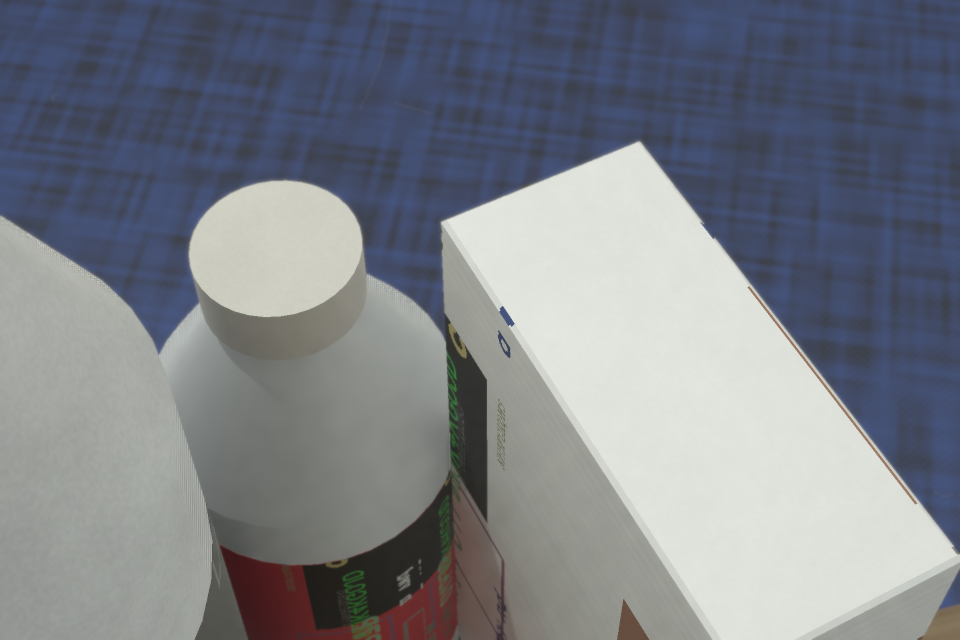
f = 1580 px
range to the bottle at (316, 424) - 28.5 centimeters
distance from the spot at (283, 366) to the spot at (251, 338) - 1.1 centimeters
sensor-to-spot at (251, 338) distance - 27.1 centimeters
range to the spot at (245, 603) - 32.7 centimeters
the spot at (543, 581) depth from viewpoint - 28.4 centimeters
distance from camera to the spot at (357, 400) - 28.7 centimeters
the spot at (283, 366) camera distance - 27.9 centimeters
